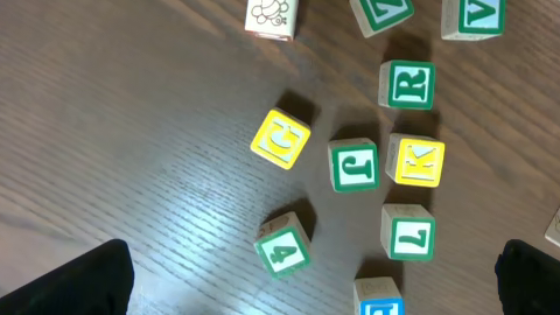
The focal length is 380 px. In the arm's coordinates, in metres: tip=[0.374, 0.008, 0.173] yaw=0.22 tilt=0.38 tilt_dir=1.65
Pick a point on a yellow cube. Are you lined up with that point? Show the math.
Yellow cube: pixel (281, 138)
Going straight down, the gripper lands at: (297, 162)
Gap right in the image ~ -0.010 m
Gap up in the image ~ 0.016 m
Image right, in the arm's axes = (cos(yaw), sin(yaw)) = (cos(0.22), sin(0.22)) = (0.976, 0.218)
Image up, in the arm's axes = (-sin(yaw), cos(yaw)) = (-0.218, 0.976)
Move = gap right * image right + gap up * image up = -0.010 * (0.976, 0.218) + 0.016 * (-0.218, 0.976) = (-0.013, 0.013) m
Target = tip + move = (0.374, 0.008) + (-0.013, 0.013) = (0.361, 0.021) m
Distance to move = sqrt((-0.013)**2 + 0.013**2) = 0.018 m
Lined up (within 0.02 m)? 0.018 < 0.02, so yes
